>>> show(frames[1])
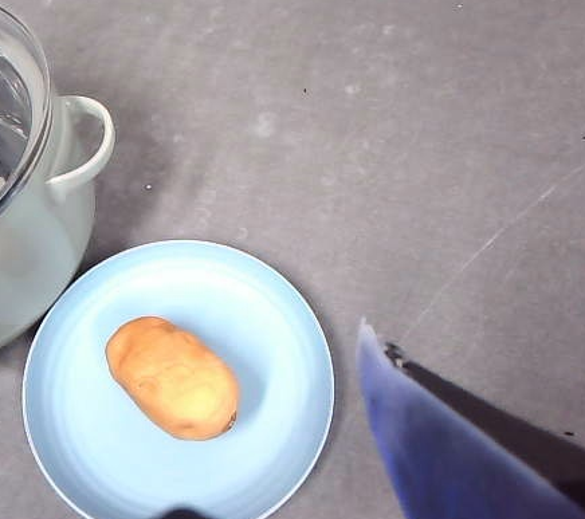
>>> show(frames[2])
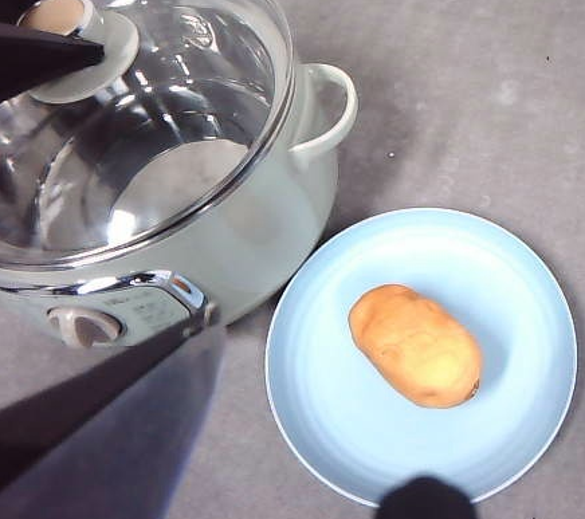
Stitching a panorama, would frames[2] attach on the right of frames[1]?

No

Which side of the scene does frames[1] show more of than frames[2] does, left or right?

Right

